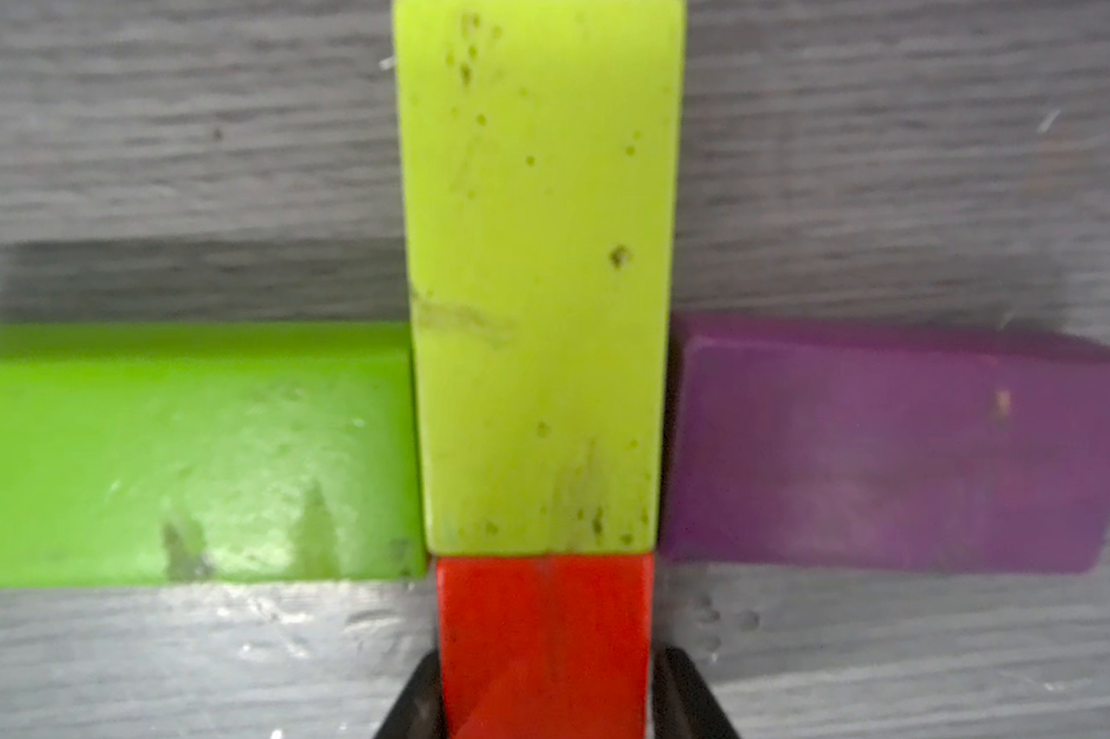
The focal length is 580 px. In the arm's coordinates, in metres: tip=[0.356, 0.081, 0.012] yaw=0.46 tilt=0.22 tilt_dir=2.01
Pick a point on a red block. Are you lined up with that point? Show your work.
Red block: pixel (541, 729)
Going straight down, the gripper lands at: (571, 676)
Offset right in the image ≈ -0.004 m
Offset up in the image ≈ 0.008 m (measured in the arm's xy plane; from this camera angle, the point appears below the landing spot)
Image right, in the arm's axes = (cos(yaw), sin(yaw)) = (cos(0.46), sin(0.46)) = (0.896, 0.444)
Image up, in the arm's axes = (-sin(yaw), cos(yaw)) = (-0.444, 0.896)
Move = offset right * image right + offset up * image up = -0.004 * (0.896, 0.444) + 0.008 * (-0.444, 0.896) = (-0.007, 0.005) m
Target = tip + move = (0.356, 0.081) + (-0.007, 0.005) = (0.349, 0.086) m
Distance to move = sqrt((-0.007)^2 + 0.005^2) = 0.009 m
Lined up (within 0.02 m)? 0.009 < 0.02, so yes
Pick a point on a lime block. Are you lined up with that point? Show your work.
Lime block: pixel (538, 254)
Going straight down, the gripper lands at: (571, 676)
Offset right in the image ≈ -0.004 m
Offset up in the image ≈ 0.067 m
Image right, in the arm's axes = (cos(yaw), sin(yaw)) = (cos(0.46), sin(0.46)) = (0.896, 0.444)
Image up, in the arm's axes = (-sin(yaw), cos(yaw)) = (-0.444, 0.896)
Move = offset right * image right + offset up * image up = -0.004 * (0.896, 0.444) + 0.067 * (-0.444, 0.896) = (-0.033, 0.058) m
Target = tip + move = (0.356, 0.081) + (-0.033, 0.058) = (0.323, 0.139) m
Distance to move = sqrt((-0.033)^2 + 0.058^2) = 0.067 m
Lined up (within 0.02 m)? 0.067 >= 0.02, so no
